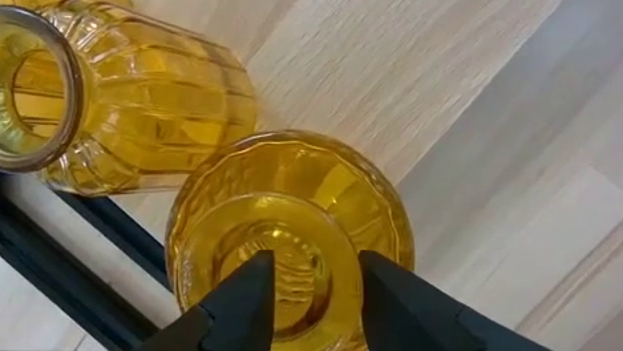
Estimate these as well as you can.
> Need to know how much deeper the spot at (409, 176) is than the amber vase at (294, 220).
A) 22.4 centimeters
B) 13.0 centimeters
B
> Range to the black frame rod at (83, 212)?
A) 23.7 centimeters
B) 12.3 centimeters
A
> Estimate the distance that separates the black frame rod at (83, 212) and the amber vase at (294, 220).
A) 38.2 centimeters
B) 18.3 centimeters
B
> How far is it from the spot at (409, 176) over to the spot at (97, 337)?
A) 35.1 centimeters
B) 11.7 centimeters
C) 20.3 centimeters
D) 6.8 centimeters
C
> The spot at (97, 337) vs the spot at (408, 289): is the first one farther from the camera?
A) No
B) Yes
B
